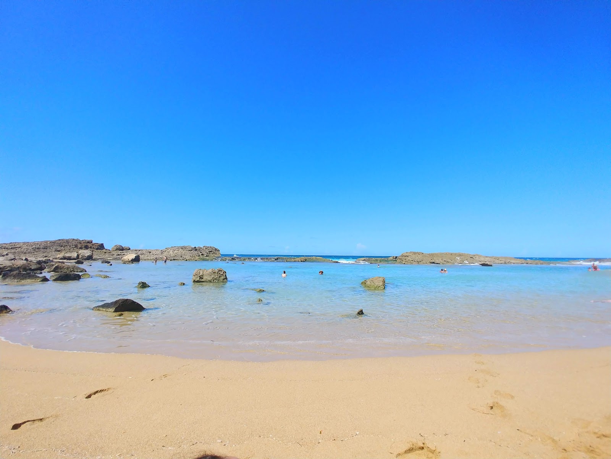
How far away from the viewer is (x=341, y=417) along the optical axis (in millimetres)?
3822

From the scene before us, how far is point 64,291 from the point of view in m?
16.3

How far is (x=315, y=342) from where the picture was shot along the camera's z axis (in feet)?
25.2

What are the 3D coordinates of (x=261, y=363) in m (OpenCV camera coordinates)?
(-0.93, 2.86, 5.97)

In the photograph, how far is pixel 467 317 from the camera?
1084cm

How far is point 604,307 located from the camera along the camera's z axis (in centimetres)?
1265

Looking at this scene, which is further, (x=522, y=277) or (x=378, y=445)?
(x=522, y=277)

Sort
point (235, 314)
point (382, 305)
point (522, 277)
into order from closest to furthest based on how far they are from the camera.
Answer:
1. point (235, 314)
2. point (382, 305)
3. point (522, 277)

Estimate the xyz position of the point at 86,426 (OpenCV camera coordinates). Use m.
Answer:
(-2.77, 2.49, 3.53)

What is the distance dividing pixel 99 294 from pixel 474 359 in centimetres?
1770

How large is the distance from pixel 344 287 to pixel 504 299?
956 centimetres

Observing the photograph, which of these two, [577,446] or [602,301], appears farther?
[602,301]

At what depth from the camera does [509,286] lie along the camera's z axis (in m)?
21.3

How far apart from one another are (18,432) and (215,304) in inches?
393

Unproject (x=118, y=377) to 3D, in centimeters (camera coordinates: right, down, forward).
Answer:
(-339, 269, 509)

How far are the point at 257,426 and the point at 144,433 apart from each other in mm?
1345

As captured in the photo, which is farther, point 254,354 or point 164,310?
point 164,310

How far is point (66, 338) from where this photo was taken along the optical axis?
25.3 feet

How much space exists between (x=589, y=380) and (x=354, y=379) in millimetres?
4334

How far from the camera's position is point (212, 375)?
5.23 m

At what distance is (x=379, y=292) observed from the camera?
17781mm

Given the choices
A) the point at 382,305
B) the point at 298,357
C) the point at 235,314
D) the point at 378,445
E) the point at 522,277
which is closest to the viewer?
the point at 378,445

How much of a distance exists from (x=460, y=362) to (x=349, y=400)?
3.21 metres
